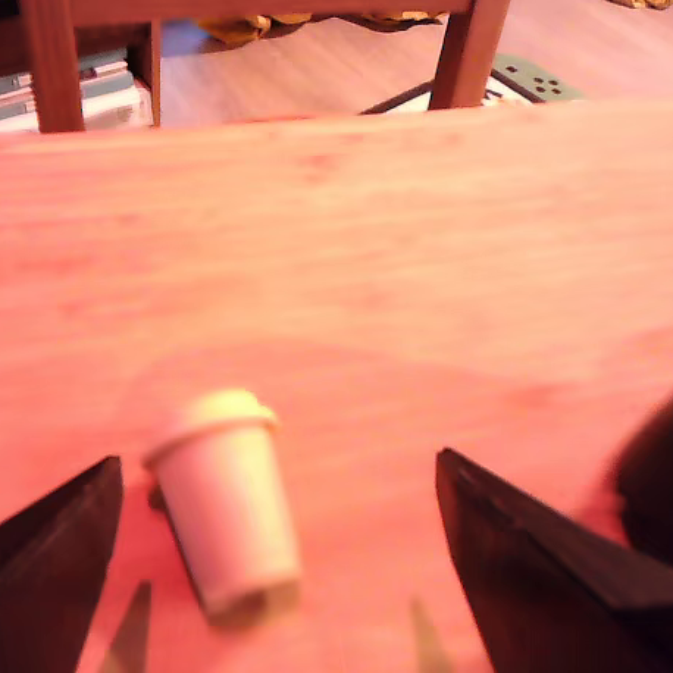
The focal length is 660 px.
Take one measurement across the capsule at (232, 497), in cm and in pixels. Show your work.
Physical span ~ 5.7 cm
Edges: (194, 400), (276, 608)
Span in the image = sqrt((276 - 194)**2 + (608 - 400)**2) = 224 px
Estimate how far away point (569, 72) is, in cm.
176.8
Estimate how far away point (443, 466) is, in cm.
12.2
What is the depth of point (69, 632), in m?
0.102
